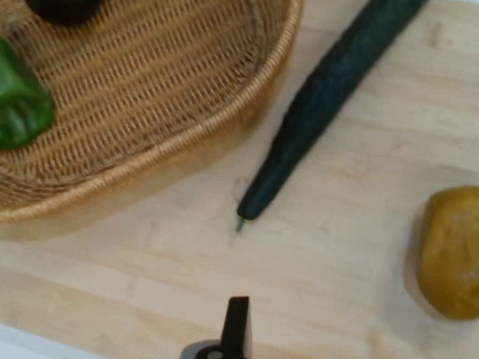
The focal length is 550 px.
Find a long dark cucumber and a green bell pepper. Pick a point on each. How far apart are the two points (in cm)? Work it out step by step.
Long dark cucumber: at (328, 96), depth ≈ 42.5 cm
Green bell pepper: at (6, 91), depth ≈ 42.8 cm
Gap across the image ≈ 24.5 cm
Depth gap = 42.8 − 42.5 = 0.3 cm
Straight-line distance = √(gap across the image² + depth gap²) = √(24.5² + 0.3²) = 24.5 cm
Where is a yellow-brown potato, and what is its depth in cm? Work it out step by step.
Pixel: (461, 251)
Opposite edges: (453, 319), (470, 186)
Apparent span = √((470 − 453)² + (319 − 186)²) = 134 px
Real span ≈ 9.1 cm
Distance = focal length × real span ÷ apparent span = 550 × 9.1 ÷ 134 = 37.4 cm
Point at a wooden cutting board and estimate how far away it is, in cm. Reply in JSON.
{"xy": [360, 262], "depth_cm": 42.5}
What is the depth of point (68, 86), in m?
0.491
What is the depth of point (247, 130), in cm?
46.5
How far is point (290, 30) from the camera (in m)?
0.392
